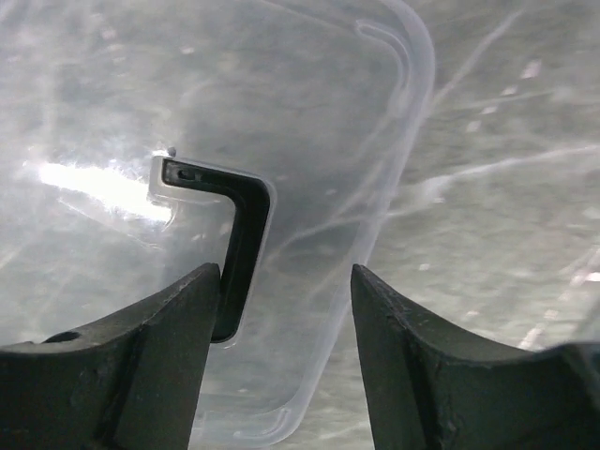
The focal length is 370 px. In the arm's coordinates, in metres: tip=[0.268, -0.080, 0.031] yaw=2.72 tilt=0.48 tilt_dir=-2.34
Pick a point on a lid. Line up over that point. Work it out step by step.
Lid: pixel (298, 96)
Spot straight below the gripper: (293, 247)
Error right in the image ≈ 0.003 m
Error up in the image ≈ 0.066 m
Image right, in the arm's axes = (cos(yaw), sin(yaw)) = (cos(2.72), sin(2.72)) = (-0.912, 0.409)
Image up, in the arm's axes = (-sin(yaw), cos(yaw)) = (-0.409, -0.912)
Move = error right × image right + error up × image up = 0.003 × (-0.912, 0.409) + 0.066 × (-0.409, -0.912) = (-0.030, -0.059) m
Target = tip + move = (0.268, -0.080) + (-0.030, -0.059) = (0.238, -0.139) m
Length of the move = √((-0.030)² + (-0.059)²) = 0.066 m
Already lined up (within 0.02 m)? 0.066 ≥ 0.02, so no
